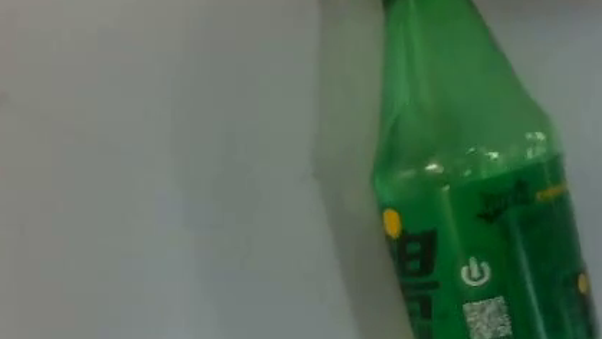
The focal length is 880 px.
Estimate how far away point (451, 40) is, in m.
0.282
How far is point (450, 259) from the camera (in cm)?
27.3
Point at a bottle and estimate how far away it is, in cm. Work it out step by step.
Location: (470, 187)
Endpoints: (404, 300), (580, 258)
Apparent size = √((580 - 404)² + (300 - 258)²) = 181 px
Actual size ≈ 5.6 cm
Distance = focal length · actual size / apparent size = 880 · 5.6 / 181 = 27.2 cm
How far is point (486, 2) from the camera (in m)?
0.332
